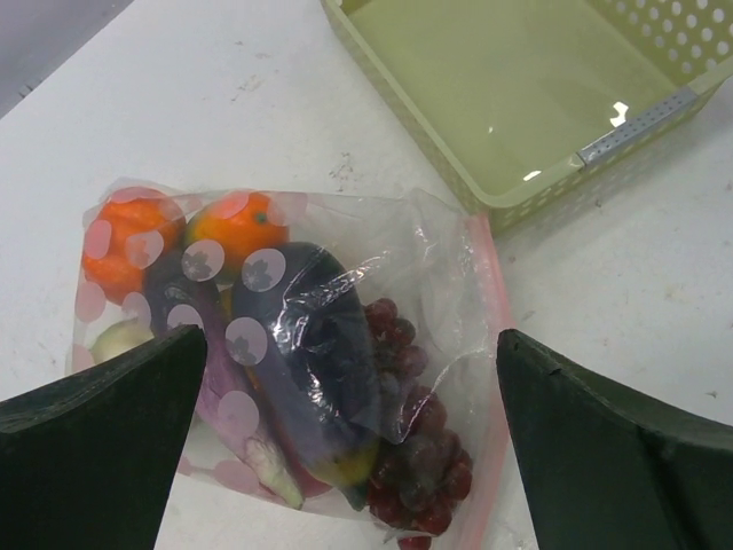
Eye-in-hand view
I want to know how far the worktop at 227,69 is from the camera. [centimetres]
49.4

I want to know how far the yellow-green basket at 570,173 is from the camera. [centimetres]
29.8

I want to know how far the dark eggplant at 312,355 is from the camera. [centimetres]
25.2

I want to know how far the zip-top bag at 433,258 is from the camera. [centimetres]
30.1

